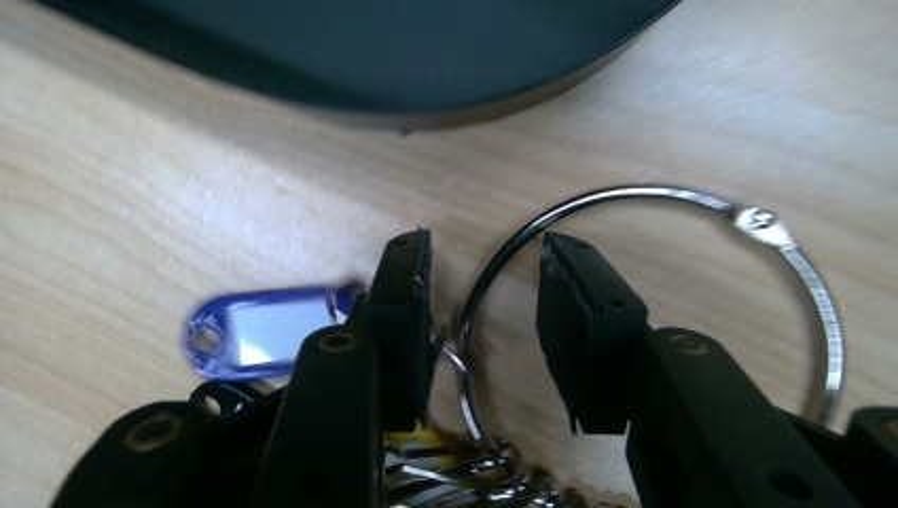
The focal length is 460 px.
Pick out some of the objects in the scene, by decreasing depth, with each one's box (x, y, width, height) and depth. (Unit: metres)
1. blue key tag: [182, 284, 182, 97]; 0.116 m
2. metal key ring: [457, 186, 388, 263]; 0.105 m

